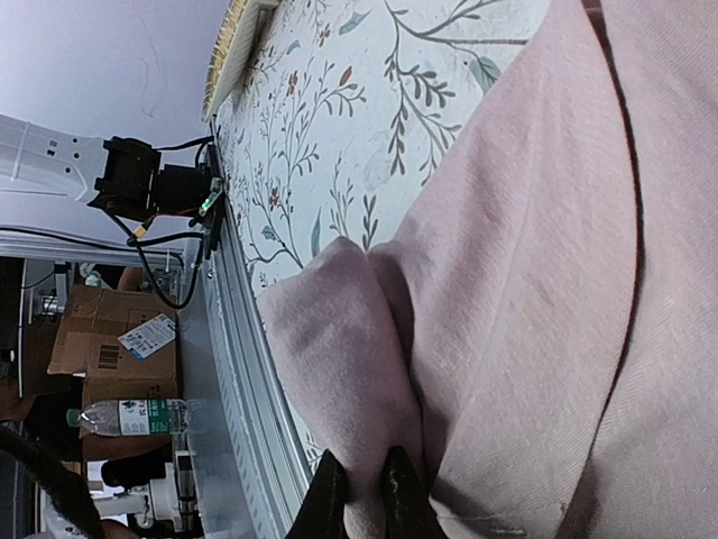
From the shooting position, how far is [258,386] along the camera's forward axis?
0.768 feet

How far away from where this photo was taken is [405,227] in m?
0.107

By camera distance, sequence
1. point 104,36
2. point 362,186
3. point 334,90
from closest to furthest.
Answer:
point 362,186 < point 334,90 < point 104,36

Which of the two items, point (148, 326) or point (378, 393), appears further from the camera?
point (148, 326)

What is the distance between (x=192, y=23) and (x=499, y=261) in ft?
2.071

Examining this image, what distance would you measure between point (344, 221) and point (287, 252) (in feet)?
0.208

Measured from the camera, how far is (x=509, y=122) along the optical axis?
7.8 centimetres

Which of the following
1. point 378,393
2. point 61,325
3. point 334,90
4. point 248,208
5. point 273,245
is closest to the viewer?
point 378,393

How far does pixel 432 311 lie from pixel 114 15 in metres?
0.650

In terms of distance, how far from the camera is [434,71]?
0.109 metres

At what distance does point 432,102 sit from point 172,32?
1.917 feet

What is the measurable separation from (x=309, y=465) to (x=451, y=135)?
0.156 m

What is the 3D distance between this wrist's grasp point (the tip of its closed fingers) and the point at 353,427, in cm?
1.9

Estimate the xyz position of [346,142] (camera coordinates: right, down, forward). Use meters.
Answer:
(-0.006, -0.053, 0.156)

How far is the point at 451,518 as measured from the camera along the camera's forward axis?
7.2cm

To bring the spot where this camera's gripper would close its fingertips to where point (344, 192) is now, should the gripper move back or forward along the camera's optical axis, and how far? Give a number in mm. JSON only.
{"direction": "forward", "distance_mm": 59}

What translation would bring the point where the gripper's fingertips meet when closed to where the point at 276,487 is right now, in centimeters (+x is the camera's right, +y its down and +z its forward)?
(-5.2, 8.1, 10.7)

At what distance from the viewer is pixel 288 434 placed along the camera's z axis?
0.187 meters

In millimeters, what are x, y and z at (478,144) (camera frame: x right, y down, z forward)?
(28, -29, 84)

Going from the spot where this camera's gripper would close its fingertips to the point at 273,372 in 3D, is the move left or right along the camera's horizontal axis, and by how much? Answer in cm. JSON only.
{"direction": "left", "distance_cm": 5.3}

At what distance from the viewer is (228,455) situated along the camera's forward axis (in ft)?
0.995

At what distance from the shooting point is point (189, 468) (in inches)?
23.26

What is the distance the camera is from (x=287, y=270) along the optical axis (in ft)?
0.660

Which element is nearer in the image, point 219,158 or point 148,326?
point 219,158

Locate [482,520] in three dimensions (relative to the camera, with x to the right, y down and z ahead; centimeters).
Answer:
(2.6, 5.3, 6.6)

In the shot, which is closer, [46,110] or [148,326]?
[46,110]

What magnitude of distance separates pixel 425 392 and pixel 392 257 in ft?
0.127
